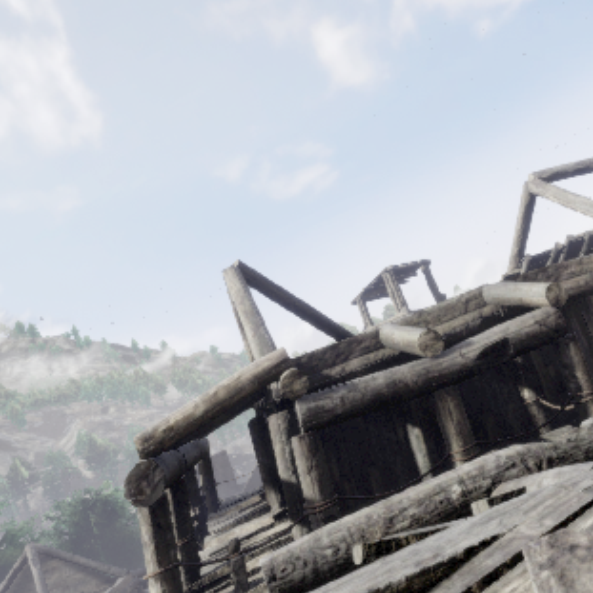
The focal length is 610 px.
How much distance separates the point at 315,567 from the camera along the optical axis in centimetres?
507

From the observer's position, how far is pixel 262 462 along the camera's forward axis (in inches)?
598

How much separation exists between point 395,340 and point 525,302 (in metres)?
2.36

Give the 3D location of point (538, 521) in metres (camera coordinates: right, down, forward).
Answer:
(1.34, 1.25, 3.17)

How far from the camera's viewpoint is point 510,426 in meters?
11.2

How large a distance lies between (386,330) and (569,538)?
8.43 meters

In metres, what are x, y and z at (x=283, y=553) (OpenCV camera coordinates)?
(-0.08, 2.19, 5.19)

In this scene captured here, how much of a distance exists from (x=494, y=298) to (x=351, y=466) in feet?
13.6

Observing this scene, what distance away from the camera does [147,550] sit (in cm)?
871

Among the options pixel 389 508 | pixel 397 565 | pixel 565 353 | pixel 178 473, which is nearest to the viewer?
pixel 397 565

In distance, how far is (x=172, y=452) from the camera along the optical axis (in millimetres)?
10853

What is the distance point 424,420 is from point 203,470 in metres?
10.4

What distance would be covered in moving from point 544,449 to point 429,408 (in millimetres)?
5764

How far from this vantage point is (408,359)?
11409 mm

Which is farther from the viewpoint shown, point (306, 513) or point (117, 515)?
point (117, 515)

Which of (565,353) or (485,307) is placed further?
(485,307)

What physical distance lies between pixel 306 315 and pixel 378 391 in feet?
27.8

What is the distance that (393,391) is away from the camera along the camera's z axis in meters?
9.07

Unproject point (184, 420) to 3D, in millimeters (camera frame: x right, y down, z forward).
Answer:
(-1551, 1826, 9130)

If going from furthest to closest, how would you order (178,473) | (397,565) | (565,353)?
(178,473), (565,353), (397,565)

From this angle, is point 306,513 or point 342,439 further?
point 342,439

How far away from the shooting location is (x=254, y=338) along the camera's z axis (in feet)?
41.9

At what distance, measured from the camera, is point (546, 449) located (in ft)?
18.1
